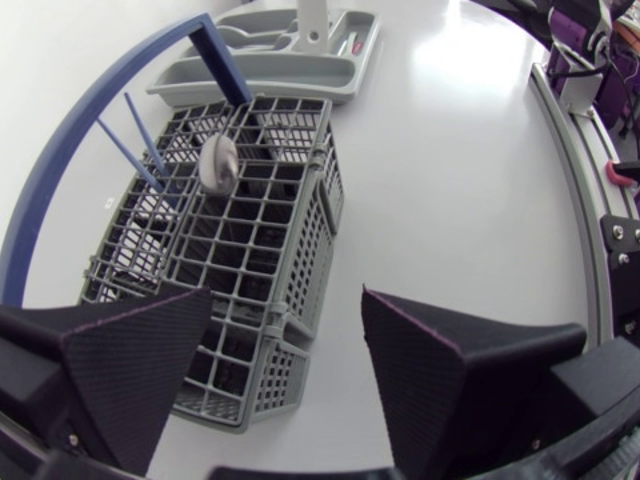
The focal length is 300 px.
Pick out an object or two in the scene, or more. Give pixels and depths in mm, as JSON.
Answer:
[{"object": "basket", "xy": [252, 268], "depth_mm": 162}]

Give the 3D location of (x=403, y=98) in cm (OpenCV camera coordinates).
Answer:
(11.4, -18.7, 36.2)

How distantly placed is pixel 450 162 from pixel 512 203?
0.273 ft

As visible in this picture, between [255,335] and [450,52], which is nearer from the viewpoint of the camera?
[255,335]

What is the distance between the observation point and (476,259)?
251 millimetres

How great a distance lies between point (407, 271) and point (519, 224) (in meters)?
0.130

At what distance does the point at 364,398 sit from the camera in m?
0.217

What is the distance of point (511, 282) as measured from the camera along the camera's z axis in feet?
0.769

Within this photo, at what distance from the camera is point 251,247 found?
0.156 metres

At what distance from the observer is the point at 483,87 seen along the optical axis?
1.154 feet

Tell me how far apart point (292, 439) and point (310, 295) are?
0.410ft

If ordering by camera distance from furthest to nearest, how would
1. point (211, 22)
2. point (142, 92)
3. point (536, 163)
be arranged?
point (142, 92) → point (536, 163) → point (211, 22)

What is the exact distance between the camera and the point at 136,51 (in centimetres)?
10.3

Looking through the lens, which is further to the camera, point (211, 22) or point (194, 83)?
point (194, 83)

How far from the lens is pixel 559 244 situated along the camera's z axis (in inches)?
9.33

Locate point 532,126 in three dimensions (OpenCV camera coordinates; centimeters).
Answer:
(28.4, -14.3, 30.7)

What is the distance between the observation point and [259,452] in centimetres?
20.5

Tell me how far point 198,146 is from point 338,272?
6.32 inches
